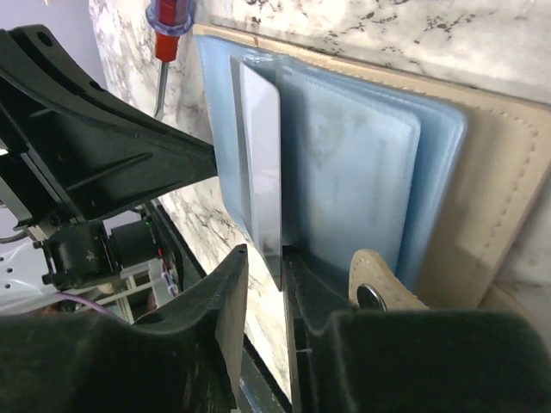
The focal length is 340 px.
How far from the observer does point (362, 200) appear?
0.318 feet

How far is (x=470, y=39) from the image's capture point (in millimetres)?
69

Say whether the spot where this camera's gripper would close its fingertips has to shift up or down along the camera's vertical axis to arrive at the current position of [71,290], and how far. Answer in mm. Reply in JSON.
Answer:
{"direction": "down", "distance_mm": 89}

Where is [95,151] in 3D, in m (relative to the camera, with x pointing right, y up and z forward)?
(-0.096, 0.030, 0.176)

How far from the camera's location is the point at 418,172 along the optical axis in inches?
3.21

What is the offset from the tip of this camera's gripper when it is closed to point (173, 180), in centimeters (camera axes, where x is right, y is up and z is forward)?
(-5.3, 3.6, 4.1)

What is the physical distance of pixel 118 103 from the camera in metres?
0.185

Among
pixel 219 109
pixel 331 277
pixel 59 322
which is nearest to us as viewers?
pixel 59 322

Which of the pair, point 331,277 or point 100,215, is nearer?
point 331,277

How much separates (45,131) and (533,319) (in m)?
0.207

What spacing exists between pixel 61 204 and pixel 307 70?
15.7 cm

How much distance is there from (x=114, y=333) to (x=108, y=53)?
1.808 feet

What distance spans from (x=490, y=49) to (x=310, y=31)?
59mm

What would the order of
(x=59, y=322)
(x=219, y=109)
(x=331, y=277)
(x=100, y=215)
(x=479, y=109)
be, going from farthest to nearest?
1. (x=100, y=215)
2. (x=219, y=109)
3. (x=331, y=277)
4. (x=479, y=109)
5. (x=59, y=322)

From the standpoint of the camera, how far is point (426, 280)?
0.316 feet

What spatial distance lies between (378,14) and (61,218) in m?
0.188

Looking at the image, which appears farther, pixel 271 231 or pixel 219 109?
pixel 219 109

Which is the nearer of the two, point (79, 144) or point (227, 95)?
point (227, 95)

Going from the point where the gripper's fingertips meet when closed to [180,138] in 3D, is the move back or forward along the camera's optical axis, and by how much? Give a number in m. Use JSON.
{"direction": "forward", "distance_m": 0.037}

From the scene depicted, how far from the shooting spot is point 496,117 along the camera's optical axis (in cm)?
6.8

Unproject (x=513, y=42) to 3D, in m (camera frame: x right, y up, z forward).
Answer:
(0.044, 0.031, 0.062)

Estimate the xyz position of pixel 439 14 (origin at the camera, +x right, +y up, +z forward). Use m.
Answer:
(0.035, 0.042, 0.072)

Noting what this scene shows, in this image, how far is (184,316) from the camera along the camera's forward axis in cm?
7.4

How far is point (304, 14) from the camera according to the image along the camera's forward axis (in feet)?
0.356

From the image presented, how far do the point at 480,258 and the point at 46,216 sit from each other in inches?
7.99

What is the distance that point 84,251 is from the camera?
0.430 m

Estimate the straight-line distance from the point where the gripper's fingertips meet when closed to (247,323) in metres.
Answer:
0.135
